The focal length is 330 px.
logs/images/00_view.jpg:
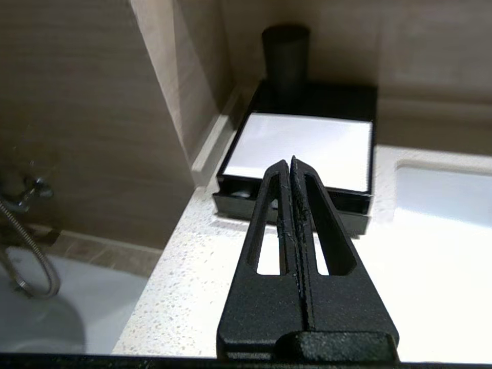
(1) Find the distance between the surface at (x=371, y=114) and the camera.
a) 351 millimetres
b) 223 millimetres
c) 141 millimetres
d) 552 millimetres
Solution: d) 552 millimetres
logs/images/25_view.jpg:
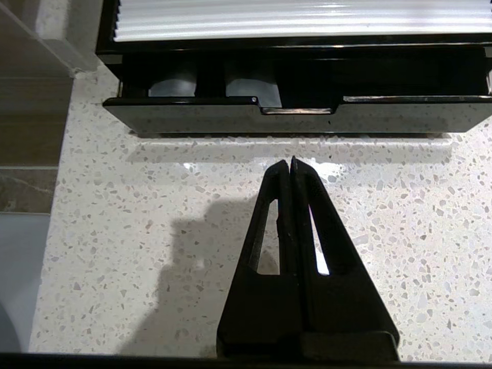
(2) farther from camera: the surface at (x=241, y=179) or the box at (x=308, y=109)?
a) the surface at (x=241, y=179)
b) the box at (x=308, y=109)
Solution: a) the surface at (x=241, y=179)
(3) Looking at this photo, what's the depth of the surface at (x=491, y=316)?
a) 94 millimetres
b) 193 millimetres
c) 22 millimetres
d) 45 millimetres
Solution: b) 193 millimetres
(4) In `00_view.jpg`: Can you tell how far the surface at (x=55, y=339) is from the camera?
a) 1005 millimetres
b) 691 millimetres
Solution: b) 691 millimetres
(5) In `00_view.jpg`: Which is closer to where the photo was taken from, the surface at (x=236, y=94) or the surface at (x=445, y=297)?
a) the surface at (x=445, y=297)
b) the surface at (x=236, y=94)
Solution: a) the surface at (x=445, y=297)
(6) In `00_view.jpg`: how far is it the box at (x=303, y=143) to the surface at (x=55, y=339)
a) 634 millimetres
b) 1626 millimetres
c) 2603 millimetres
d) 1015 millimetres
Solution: a) 634 millimetres
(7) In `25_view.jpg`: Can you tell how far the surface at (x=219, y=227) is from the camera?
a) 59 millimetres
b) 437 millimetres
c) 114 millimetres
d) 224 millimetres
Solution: d) 224 millimetres
